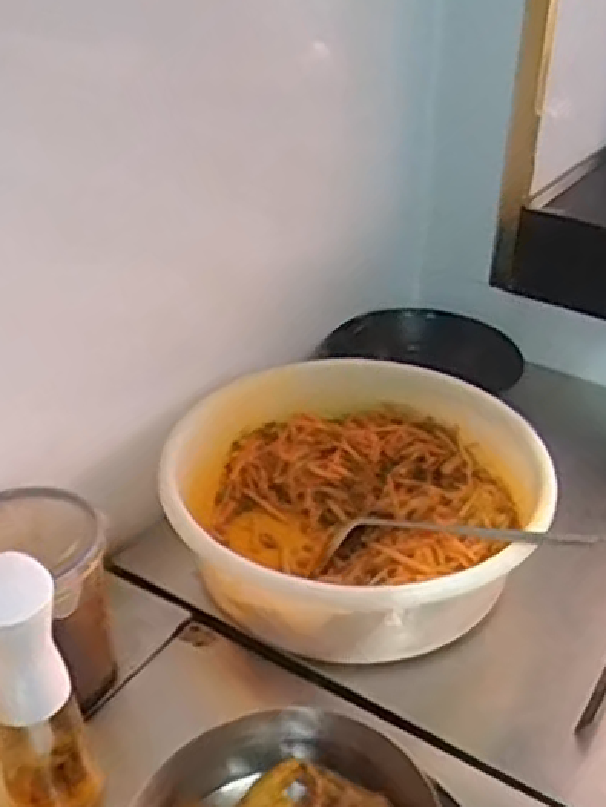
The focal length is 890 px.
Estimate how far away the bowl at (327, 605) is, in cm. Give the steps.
Opposite edges: (160, 505), (557, 505)
True span ≈ 39.4 cm
Span in pixels = 557 − 160 = 397 px
Distance from the camera = focal length × true span / span in pixels = 890 × 39.4 / 397 = 88.3 cm
